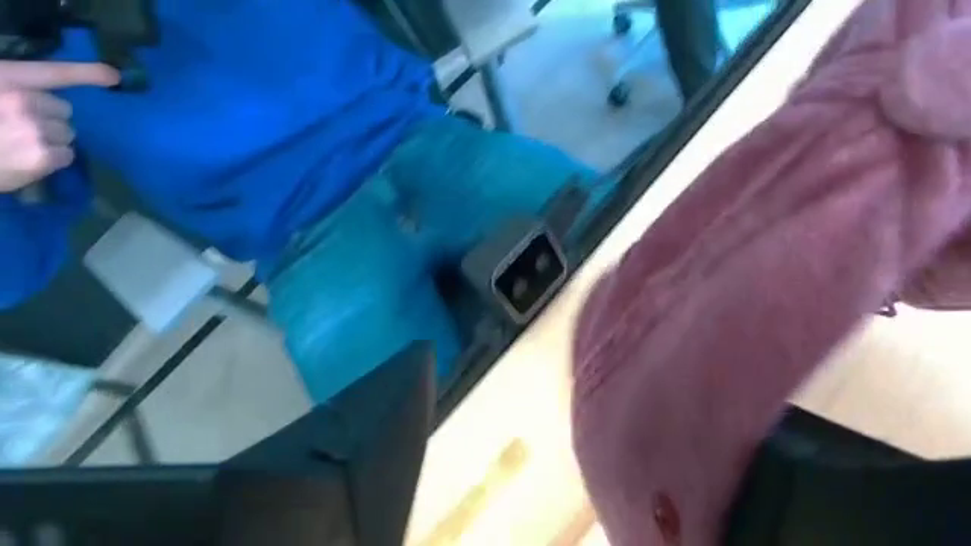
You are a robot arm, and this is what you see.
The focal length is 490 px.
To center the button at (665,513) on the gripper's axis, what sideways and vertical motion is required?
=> Shift 0.7 inches right and 0.4 inches down.
